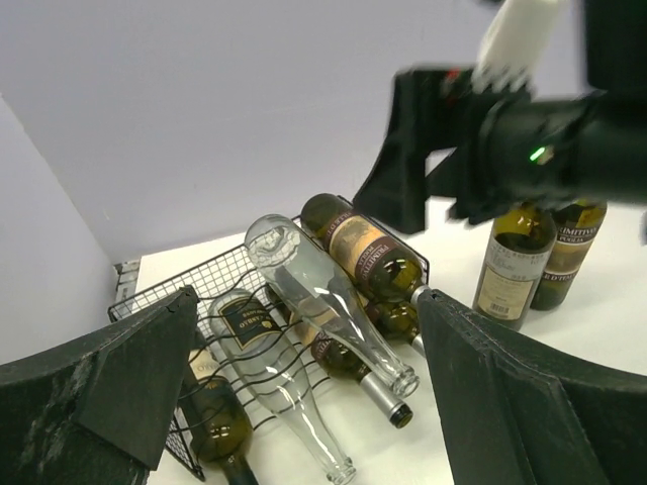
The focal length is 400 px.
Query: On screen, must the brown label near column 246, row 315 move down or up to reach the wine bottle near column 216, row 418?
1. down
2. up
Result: 1
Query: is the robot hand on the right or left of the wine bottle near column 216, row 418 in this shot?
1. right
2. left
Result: 1
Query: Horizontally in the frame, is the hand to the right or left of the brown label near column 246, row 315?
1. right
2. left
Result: 1
